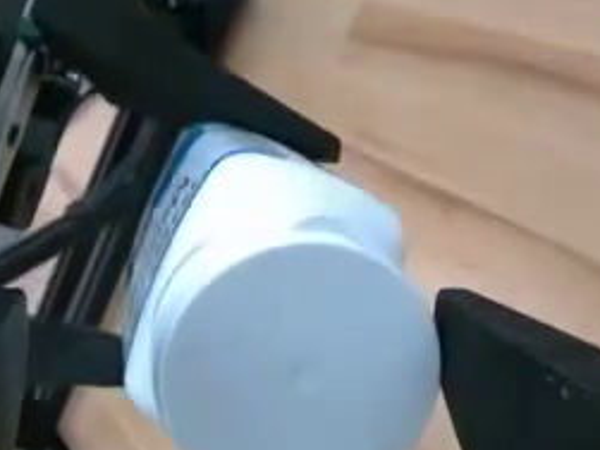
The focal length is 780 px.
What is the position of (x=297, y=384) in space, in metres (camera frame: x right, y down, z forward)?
(-0.001, 0.022, 0.112)

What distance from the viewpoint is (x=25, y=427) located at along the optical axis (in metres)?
0.651

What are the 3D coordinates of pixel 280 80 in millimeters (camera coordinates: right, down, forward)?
(-16, -105, 567)

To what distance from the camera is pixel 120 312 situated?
2.092 ft

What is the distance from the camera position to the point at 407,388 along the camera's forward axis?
0.380 ft

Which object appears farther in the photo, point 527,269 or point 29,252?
point 29,252

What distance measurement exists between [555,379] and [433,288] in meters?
0.370

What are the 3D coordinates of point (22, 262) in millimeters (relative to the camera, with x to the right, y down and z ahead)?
(-218, 30, 587)

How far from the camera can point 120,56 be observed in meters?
0.170

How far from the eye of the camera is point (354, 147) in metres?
0.510

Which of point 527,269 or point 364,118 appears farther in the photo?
point 364,118

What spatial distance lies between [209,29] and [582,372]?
1.832ft

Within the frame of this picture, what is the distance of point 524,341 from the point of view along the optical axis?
3.70 inches

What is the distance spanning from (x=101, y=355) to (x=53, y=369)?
11mm

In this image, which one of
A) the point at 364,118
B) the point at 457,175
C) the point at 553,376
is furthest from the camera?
the point at 364,118

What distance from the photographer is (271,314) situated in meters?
0.109

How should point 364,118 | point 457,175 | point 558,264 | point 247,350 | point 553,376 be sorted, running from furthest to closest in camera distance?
point 364,118 → point 457,175 → point 558,264 → point 247,350 → point 553,376

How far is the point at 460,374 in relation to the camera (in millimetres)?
108

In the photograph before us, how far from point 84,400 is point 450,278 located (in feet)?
1.174

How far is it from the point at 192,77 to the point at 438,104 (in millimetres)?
320

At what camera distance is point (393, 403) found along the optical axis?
116mm

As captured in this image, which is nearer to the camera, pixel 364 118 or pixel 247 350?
pixel 247 350

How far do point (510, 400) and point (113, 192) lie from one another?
0.554 meters
